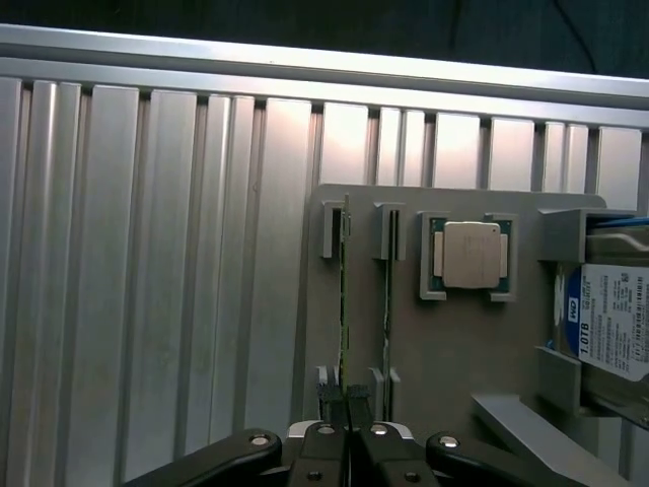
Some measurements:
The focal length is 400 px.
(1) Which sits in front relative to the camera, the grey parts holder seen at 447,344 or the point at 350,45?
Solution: That would be the grey parts holder seen at 447,344.
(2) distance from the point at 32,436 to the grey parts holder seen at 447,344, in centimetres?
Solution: Somewhere around 29.1 cm.
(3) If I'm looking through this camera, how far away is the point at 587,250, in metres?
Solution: Depth: 0.239 m.
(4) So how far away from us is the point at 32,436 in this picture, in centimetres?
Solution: About 27.0 cm.
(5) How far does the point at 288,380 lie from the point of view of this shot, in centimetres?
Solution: Close to 27.4 cm.
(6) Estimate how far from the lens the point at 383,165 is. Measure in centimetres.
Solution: Depth: 28.0 cm.
